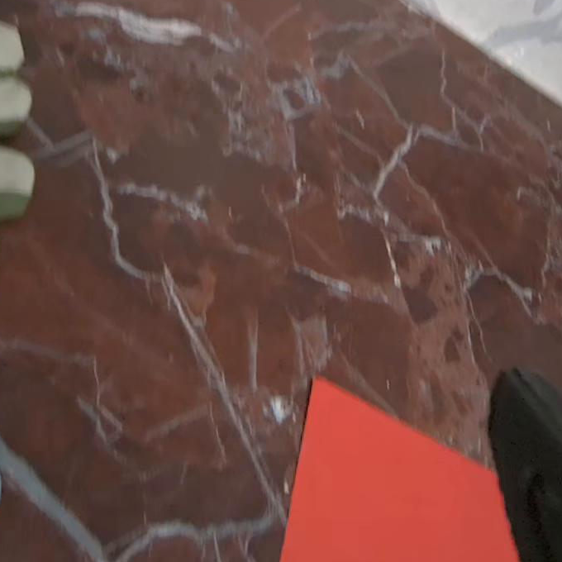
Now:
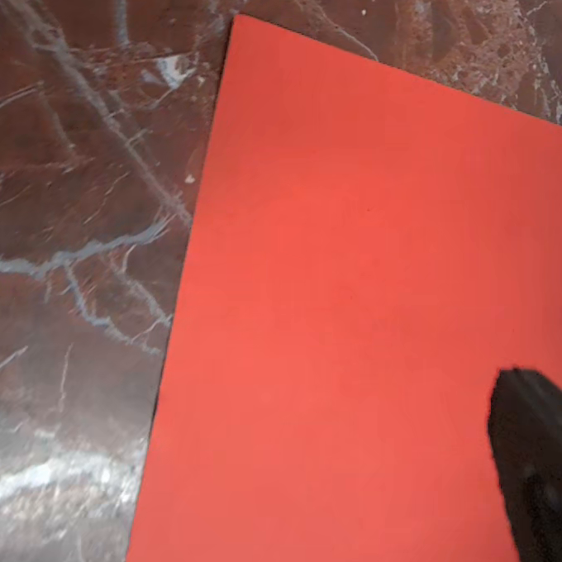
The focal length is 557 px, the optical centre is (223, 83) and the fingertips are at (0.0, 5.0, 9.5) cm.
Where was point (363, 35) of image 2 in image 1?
[388, 400]
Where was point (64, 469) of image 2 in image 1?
out of view
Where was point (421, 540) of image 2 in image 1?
out of view
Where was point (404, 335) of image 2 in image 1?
out of view
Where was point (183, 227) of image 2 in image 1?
[281, 524]
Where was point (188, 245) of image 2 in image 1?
[284, 538]
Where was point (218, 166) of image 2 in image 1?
[303, 482]
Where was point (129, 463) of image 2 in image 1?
out of view
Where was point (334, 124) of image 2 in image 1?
[373, 462]
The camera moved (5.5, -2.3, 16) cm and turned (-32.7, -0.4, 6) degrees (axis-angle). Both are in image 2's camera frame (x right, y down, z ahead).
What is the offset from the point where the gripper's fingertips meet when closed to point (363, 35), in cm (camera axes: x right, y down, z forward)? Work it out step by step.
Match in image 1: (388, 400)
Lens distortion: small, but non-square pixels can throw off triangulation
Estimated depth ≈ 20.7 cm
Right of the camera = (x - centre x) * depth / focal length = (363 - 223) * 20.7 / 557 = 5.2 cm
Down from the camera = (y - centre y) * depth / focal length = (35 - 83) * 20.7 / 557 = -1.8 cm
Offset = (right, down, depth) - fingertips = (5.2, -1.8, 20.7) - (0.0, 5.0, 9.5) = (5.2, -6.8, 11.2) cm
If I closed now, would that point be between the fingertips? no
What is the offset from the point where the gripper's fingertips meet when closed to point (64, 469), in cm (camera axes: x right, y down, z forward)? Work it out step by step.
Match in image 1: out of view, so can't triangulate
Estimated depth ≈ 15.8 cm
Right of the camera ≈ -4.5 cm
Down from the camera ≈ 10.3 cm
Offset = (right, down, depth) - fingertips = (-4.5, 10.3, 15.8) - (0.0, 5.0, 9.5) = (-4.5, 5.3, 6.3) cm
If I closed now, would that point be between the fingertips? no
